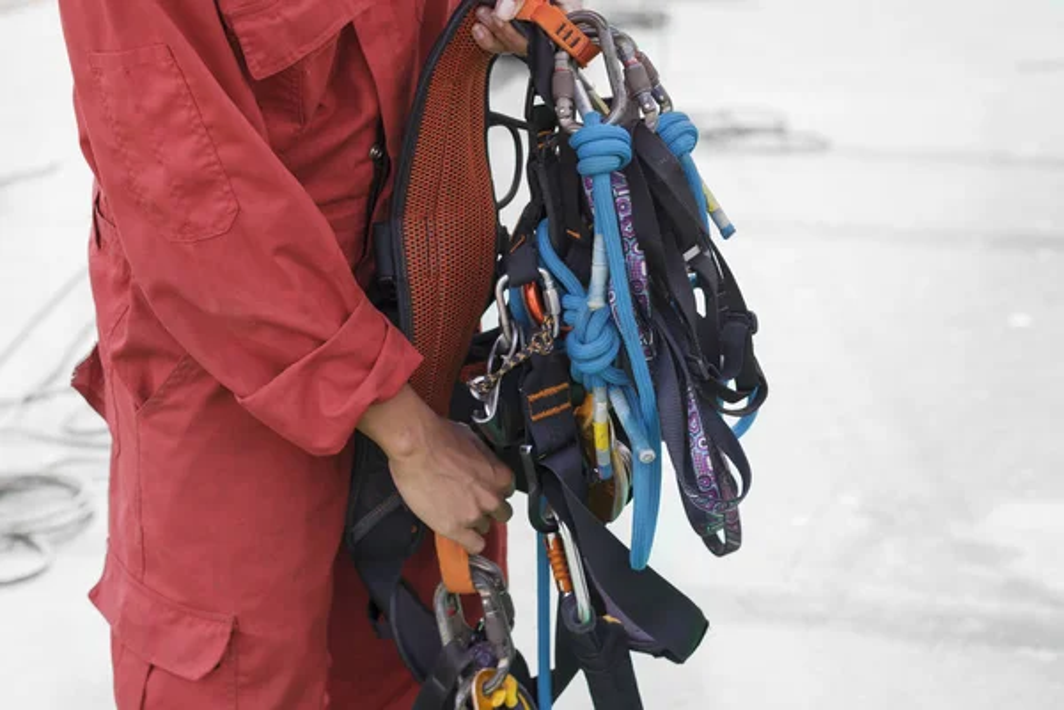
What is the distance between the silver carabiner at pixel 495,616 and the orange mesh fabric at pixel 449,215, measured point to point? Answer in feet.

1 foot

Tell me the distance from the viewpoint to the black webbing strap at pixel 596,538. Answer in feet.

5 feet

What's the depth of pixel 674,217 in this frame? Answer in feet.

5 feet

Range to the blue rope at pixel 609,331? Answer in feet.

5 feet

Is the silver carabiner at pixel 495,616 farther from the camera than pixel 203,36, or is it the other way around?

the silver carabiner at pixel 495,616

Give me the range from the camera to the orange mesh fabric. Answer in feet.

5 feet

